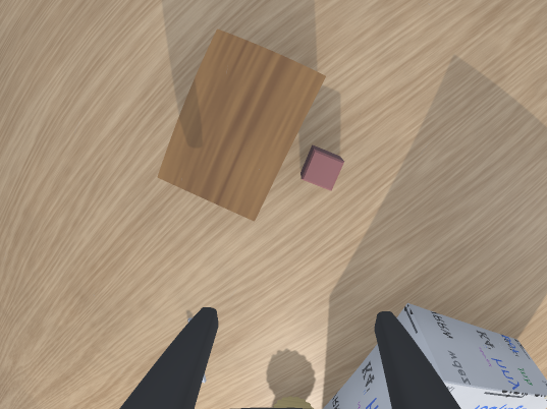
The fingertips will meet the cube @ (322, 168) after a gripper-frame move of 1 cm right, 5 cm up and 6 cm forward.
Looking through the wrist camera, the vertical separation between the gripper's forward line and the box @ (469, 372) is 6 cm down.
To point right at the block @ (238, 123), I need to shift 3 cm left and 8 cm up.
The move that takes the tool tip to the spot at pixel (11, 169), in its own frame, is 22 cm left, 5 cm up and 8 cm forward.
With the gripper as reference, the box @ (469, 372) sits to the right.
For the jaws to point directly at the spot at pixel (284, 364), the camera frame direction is down.
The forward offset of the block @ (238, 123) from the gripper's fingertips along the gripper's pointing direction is 3 cm.
